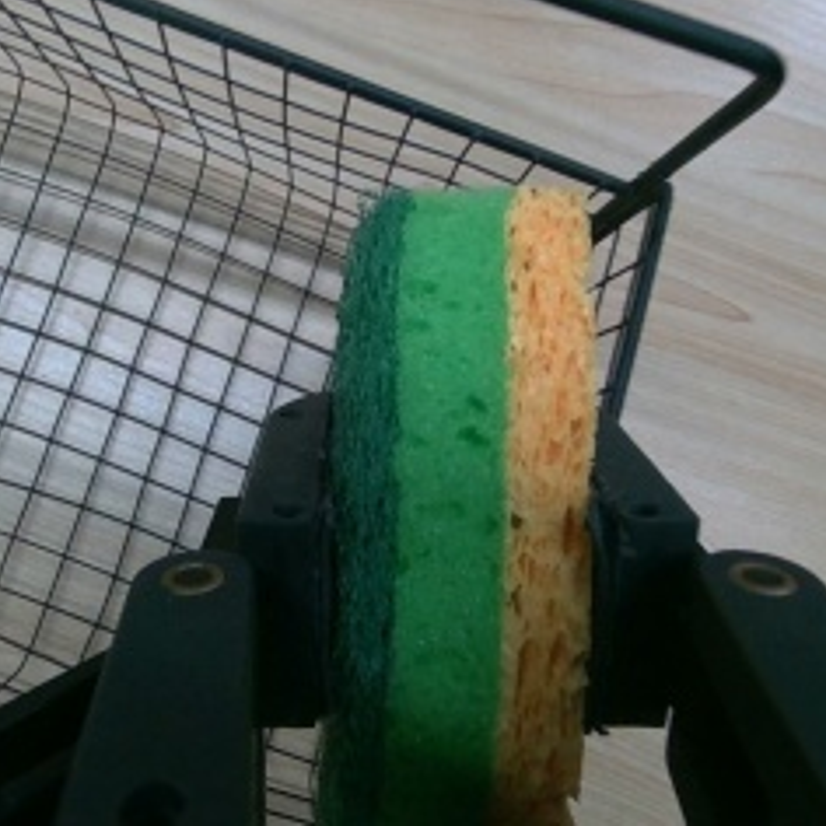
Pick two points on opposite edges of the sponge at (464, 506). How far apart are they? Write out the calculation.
Actual size ~ 2.5 cm
Edge pixels: (336, 502), (581, 510)
Size in the image = sqrt((581 - 336)**2 + (510 - 502)**2) = 245 px
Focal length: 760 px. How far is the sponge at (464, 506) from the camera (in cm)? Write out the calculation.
Depth = focal length * actual size / size in the image = 760 * 2.5 / 245 = 7.8 cm
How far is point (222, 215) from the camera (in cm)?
21.1
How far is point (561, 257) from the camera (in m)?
0.079
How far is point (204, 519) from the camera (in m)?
0.198
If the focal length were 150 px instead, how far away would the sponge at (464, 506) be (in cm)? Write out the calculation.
Depth = focal length * actual size / size in the image = 150 * 2.5 / 245 = 1.5 cm
